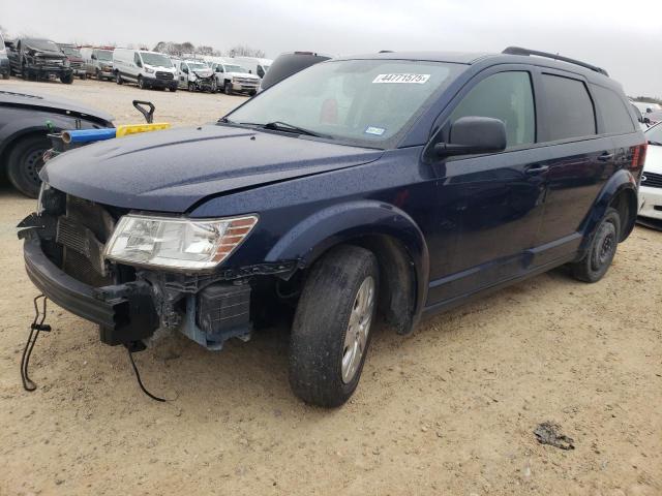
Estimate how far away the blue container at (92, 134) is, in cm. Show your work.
Edges: (61, 137), (116, 134)
Real span ≈ 35.0 cm
Span in pixels = √((116 - 61)² + (137 - 134)²) = 55 px
Focal length ≈ 560 px
Depth = focal length × real span / span in pixels = 560 × 35.0 / 55 = 356.4 cm
